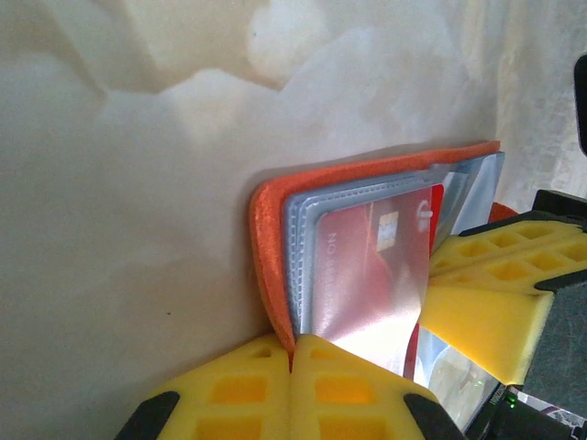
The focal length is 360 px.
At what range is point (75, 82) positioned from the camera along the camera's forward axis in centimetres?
4.9

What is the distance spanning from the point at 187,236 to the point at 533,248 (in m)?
0.117

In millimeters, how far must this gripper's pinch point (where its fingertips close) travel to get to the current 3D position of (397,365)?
51

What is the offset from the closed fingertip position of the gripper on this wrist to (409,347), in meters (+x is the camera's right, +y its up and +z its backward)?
(0.044, -0.012, -0.038)

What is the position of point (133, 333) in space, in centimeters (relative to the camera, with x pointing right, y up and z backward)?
(-2.8, -2.0, -6.5)

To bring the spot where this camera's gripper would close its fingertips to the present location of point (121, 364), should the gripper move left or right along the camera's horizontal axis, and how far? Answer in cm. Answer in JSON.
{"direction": "left", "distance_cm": 3.1}

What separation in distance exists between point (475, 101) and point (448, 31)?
4.0 centimetres

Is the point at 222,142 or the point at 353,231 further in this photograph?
the point at 353,231

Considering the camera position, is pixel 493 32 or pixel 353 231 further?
pixel 493 32

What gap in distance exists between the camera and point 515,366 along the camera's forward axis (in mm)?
109

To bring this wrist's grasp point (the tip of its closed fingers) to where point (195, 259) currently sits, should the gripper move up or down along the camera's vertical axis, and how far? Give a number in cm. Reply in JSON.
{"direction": "up", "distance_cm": 2.7}

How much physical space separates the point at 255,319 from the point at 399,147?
0.223 feet

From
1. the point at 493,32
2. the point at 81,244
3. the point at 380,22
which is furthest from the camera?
the point at 493,32

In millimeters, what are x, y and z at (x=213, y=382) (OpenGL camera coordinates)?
(-14, -31, -69)

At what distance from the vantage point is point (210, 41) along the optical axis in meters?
0.061

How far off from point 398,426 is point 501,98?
6.30 inches

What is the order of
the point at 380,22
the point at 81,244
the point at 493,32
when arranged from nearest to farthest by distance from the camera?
the point at 81,244
the point at 380,22
the point at 493,32

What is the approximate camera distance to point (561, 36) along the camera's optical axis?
0.664 ft

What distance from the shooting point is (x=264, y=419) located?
2.25 inches

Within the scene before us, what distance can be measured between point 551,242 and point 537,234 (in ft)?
0.044

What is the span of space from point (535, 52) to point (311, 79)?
16.5 centimetres

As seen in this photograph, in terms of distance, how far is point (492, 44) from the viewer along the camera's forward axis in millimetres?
140

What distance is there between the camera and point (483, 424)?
0.348m

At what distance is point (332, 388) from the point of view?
72mm

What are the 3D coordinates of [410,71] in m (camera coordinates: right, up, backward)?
(0.036, 0.044, -0.105)

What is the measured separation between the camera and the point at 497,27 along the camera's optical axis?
0.139 metres

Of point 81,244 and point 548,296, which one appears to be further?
point 548,296
